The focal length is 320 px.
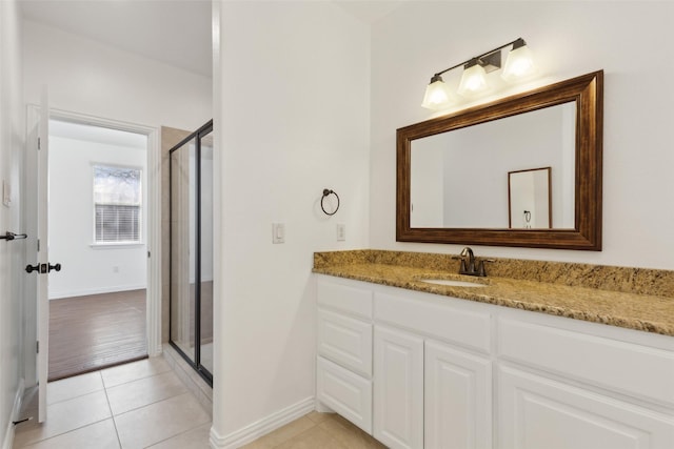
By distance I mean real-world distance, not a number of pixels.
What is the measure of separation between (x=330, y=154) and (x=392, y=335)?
1.18 metres

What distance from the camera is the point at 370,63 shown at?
232 centimetres

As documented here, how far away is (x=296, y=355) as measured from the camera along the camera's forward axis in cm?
190

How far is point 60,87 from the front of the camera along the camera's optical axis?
244 cm

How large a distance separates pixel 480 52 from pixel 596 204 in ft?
3.28

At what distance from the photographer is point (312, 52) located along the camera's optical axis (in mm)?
1976

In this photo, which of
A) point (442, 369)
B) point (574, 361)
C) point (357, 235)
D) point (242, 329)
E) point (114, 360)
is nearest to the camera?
point (574, 361)

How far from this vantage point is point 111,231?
5.56 m

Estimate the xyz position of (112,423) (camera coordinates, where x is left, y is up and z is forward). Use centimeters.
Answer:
(131, -116, 184)

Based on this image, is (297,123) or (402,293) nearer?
(402,293)

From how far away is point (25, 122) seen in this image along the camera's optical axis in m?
2.23

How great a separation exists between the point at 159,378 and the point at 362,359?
173cm

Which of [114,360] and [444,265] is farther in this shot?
[114,360]

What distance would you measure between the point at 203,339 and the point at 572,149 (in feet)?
8.23

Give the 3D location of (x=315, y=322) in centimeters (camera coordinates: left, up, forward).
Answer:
(13, -61, 197)

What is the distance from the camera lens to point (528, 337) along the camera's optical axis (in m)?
1.09

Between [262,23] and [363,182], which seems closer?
[262,23]

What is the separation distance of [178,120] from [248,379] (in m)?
2.45

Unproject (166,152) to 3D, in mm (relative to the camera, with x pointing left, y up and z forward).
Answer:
(1553, 654, 2887)

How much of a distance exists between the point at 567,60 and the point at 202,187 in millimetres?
2292

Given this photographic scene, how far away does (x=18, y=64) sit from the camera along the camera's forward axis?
1.97 m

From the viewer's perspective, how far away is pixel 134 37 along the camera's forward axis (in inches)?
101

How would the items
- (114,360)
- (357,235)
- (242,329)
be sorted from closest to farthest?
(242,329) < (357,235) < (114,360)
